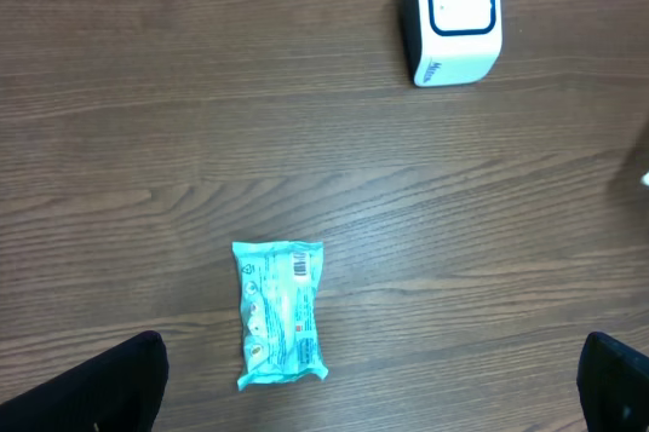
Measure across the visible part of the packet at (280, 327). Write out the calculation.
Actual span ≈ 12.8 cm
Opposite edges: (277, 242), (282, 382)
Span in pixels = √((282 − 277)² + (382 − 242)²) = 140 px
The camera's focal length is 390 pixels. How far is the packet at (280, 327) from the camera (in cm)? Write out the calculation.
Depth = focal length × actual span / span in pixels = 390 × 12.8 / 140 = 35.7 cm
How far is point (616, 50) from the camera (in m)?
0.51
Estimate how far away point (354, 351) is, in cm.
38.2
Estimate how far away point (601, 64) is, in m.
0.50
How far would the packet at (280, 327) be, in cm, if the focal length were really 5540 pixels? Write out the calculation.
Depth = focal length × actual span / span in pixels = 5540 × 12.8 / 140 = 506.5 cm
